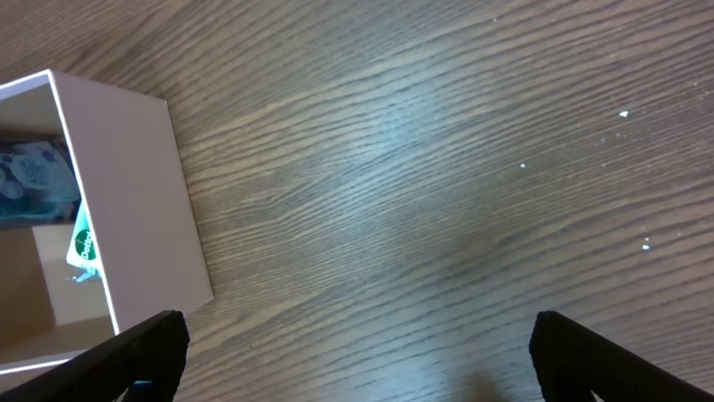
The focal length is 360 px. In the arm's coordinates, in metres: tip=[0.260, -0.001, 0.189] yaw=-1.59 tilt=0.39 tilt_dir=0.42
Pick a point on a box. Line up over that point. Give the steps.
Box: pixel (63, 314)
Spot straight below the gripper: (398, 223)
Error right in the image ~ -0.336 m
Error up in the image ~ -0.104 m
Image right, in the arm's axes = (cos(yaw), sin(yaw)) = (cos(-1.59), sin(-1.59)) = (-0.019, -1.000)
Image up, in the arm's axes = (-sin(yaw), cos(yaw)) = (1.000, -0.019)
Move = error right * image right + error up * image up = -0.336 * (-0.019, -1.000) + (-0.104) * (1.000, -0.019) = (-0.098, 0.338) m
Goal = tip + move = (0.260, -0.001) + (-0.098, 0.338) = (0.162, 0.337) m
Distance to move = sqrt((-0.098)**2 + 0.338**2) = 0.352 m
Already lined up (within 0.02 m)? 0.352 >= 0.02, so no
